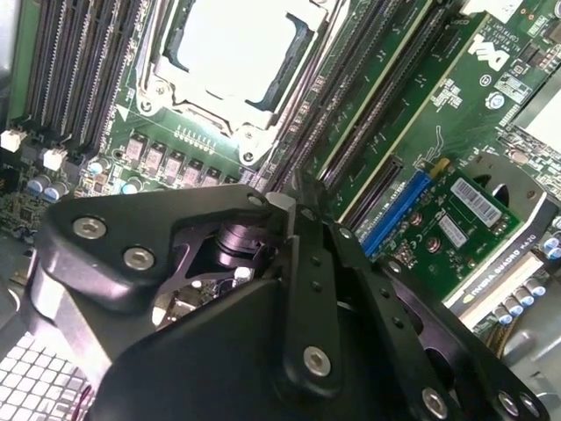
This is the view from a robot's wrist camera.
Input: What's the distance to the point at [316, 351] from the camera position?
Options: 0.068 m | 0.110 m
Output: 0.068 m
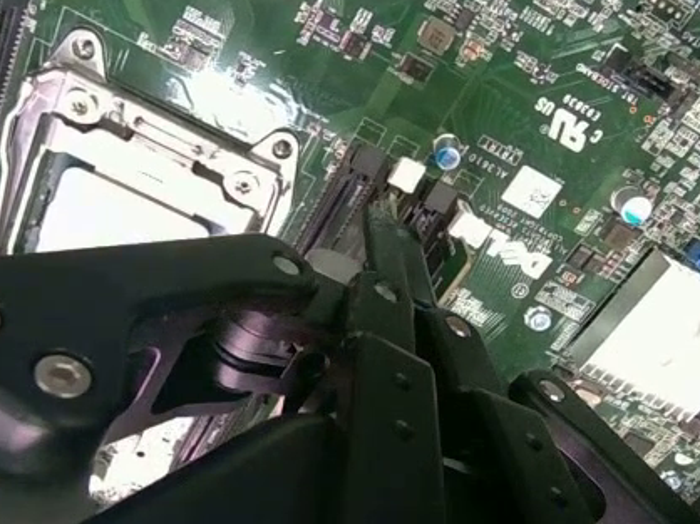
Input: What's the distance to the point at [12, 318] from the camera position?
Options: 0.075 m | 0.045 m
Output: 0.075 m
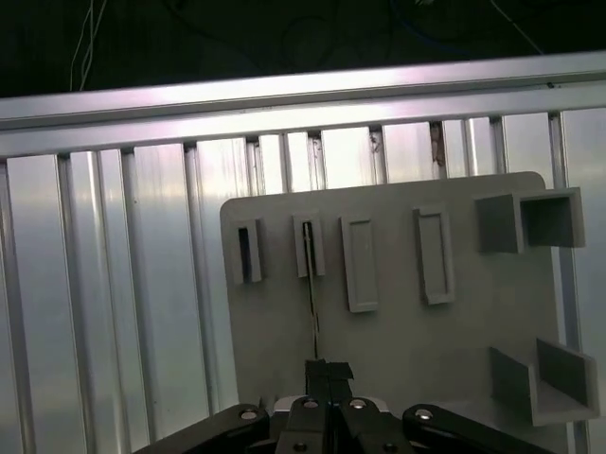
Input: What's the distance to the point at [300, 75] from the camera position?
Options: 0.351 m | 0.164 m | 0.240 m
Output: 0.240 m
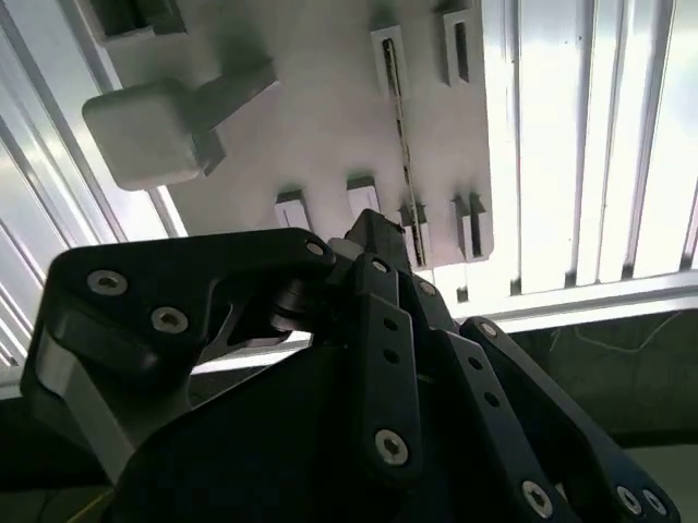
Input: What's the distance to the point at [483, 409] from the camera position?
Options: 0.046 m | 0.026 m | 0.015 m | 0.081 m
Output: 0.081 m
